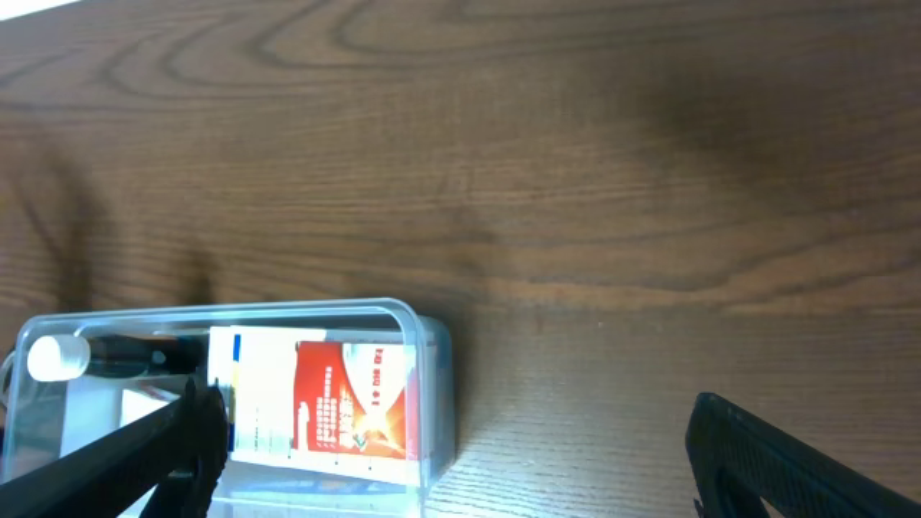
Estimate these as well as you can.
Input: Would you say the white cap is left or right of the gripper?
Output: left
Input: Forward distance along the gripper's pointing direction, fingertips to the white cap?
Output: 6.9 inches
